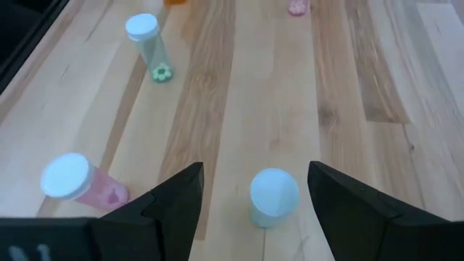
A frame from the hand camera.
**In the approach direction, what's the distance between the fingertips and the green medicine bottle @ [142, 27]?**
113 mm forward.

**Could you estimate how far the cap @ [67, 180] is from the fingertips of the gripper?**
108 mm away.

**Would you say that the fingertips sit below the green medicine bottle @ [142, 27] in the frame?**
Yes.

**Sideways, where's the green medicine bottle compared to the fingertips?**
Should be 87 mm to the left.

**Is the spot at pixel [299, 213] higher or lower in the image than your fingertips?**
In the image, the spot at pixel [299, 213] appears lower than the fingertips.

